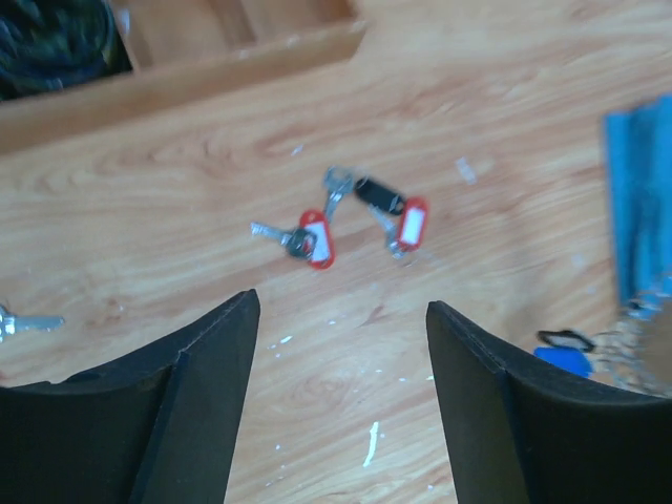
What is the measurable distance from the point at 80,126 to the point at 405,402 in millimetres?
318

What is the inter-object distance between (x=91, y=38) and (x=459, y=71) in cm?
30.5

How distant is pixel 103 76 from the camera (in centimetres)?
25.8

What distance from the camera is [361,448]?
317mm

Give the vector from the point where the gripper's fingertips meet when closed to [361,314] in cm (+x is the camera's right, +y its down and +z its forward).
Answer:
(1.6, 2.9, 18.3)

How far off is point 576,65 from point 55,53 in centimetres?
47.0

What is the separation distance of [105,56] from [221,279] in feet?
0.528

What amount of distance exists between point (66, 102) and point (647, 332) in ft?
1.729

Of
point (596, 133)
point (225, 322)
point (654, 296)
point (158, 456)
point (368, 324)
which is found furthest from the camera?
point (596, 133)

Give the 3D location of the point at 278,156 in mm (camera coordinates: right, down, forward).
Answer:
(-52, -80, 332)

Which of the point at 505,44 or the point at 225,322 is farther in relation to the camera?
the point at 505,44

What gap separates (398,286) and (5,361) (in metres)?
0.281

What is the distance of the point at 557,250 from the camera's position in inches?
15.45

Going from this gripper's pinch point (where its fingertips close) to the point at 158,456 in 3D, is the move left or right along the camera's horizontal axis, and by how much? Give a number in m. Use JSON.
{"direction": "left", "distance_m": 0.032}

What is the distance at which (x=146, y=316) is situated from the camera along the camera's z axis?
290mm

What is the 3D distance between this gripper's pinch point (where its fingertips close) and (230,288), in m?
0.179

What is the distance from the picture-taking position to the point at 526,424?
6.7 cm

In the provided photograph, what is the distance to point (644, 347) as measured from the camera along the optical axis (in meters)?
0.403

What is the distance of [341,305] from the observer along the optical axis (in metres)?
0.329

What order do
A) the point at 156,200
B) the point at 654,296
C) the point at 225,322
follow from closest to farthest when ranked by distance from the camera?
the point at 225,322 → the point at 156,200 → the point at 654,296

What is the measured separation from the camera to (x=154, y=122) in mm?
309

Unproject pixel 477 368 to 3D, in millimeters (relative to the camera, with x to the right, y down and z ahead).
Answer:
(30, 25, 92)

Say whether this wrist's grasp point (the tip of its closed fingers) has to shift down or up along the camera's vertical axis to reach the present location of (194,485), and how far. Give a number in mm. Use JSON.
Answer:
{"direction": "down", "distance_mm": 33}

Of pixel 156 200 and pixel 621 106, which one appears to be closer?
pixel 156 200

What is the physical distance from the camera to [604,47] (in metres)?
0.448

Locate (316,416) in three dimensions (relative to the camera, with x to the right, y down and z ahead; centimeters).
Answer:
(-2.0, 12.2, 31.1)

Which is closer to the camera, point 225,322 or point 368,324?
point 225,322
